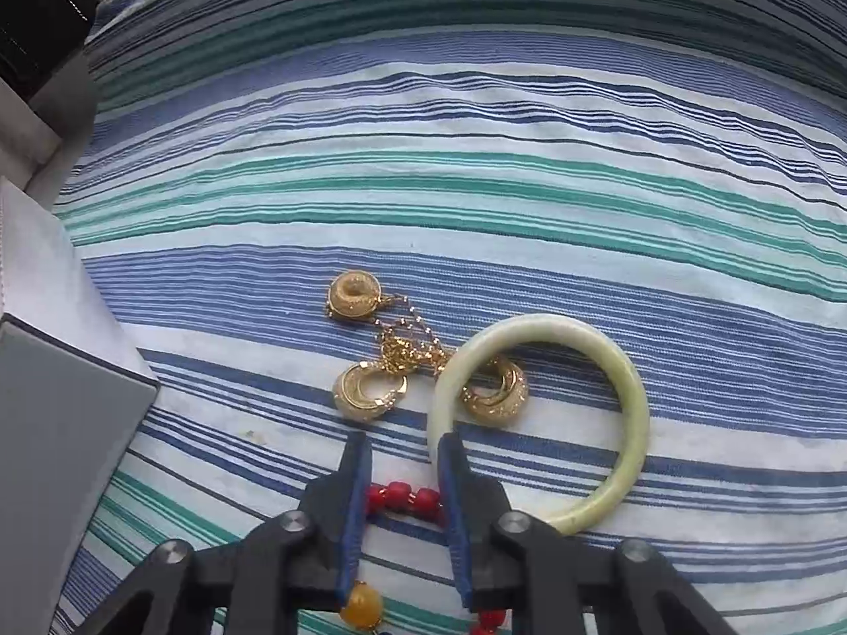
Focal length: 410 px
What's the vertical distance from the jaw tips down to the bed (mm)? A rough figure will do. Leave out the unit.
16
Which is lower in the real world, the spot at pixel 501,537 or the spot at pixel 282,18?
spot at pixel 282,18
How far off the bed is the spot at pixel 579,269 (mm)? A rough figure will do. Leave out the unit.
0
